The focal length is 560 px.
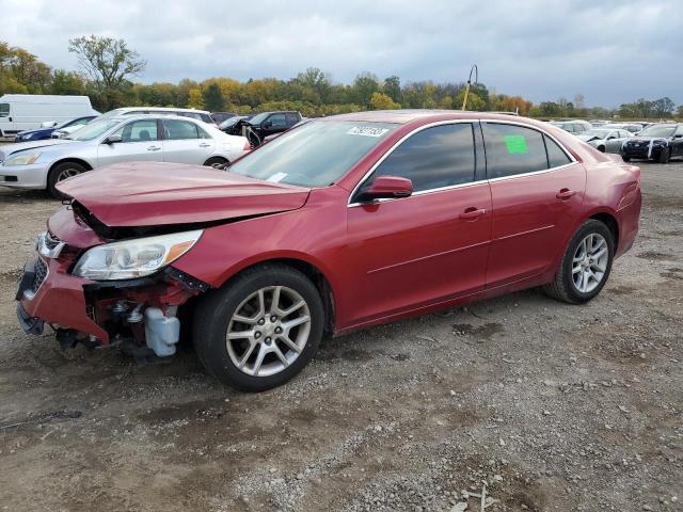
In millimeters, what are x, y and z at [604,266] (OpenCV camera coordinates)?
(2307, 89, 4879)

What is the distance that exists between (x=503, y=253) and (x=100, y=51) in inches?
2779

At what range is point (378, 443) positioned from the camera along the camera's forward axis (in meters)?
2.82

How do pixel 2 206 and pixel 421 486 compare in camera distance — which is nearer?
pixel 421 486

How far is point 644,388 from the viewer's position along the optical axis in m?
3.44

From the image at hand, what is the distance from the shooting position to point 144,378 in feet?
11.1

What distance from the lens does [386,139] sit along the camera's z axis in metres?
3.67

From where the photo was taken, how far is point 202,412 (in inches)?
120

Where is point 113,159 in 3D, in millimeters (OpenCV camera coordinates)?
(-3954, -1676, 9656)

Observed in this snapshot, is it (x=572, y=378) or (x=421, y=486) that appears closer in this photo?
(x=421, y=486)

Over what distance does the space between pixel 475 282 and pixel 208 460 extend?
2260 millimetres

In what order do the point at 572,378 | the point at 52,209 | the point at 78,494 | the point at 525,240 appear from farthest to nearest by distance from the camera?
1. the point at 52,209
2. the point at 525,240
3. the point at 572,378
4. the point at 78,494

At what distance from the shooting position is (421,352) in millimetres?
3861

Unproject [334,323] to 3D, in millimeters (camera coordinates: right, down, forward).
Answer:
(-43, 422, 3467)

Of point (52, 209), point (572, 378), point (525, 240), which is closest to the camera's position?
point (572, 378)

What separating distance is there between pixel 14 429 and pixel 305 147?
2.50 meters

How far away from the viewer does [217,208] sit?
3033mm

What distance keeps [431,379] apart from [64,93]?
2417 inches

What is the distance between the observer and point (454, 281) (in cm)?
389

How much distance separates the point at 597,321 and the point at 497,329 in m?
0.88

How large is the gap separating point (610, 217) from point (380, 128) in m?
2.35

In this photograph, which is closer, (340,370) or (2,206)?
(340,370)

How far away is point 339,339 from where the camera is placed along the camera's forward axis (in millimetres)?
4039
